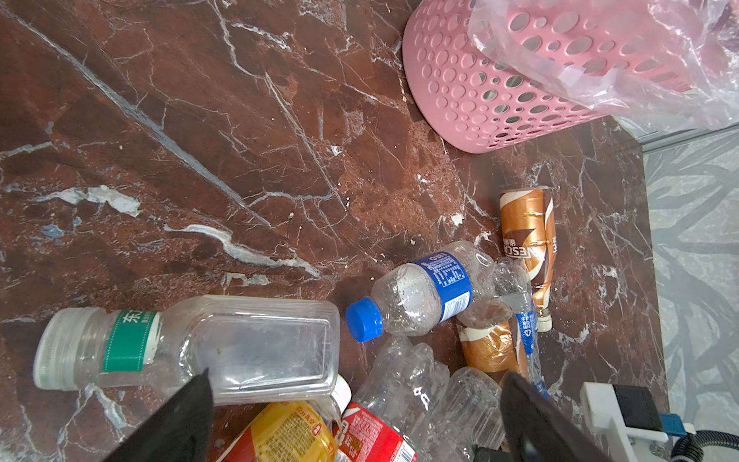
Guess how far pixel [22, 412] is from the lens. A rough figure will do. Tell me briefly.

Roughly 18 centimeters.

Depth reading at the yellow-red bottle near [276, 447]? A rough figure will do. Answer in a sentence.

It's roughly 21 centimeters from the lens.

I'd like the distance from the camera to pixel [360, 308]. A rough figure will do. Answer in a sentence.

It's 27 centimeters away.

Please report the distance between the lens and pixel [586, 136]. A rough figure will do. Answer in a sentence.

The depth is 63 centimeters.

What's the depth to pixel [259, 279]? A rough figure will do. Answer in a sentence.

It's roughly 26 centimeters from the lens.

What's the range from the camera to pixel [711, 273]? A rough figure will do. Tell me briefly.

Somewhere near 67 centimeters.

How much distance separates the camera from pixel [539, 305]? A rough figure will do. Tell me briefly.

Roughly 40 centimeters.

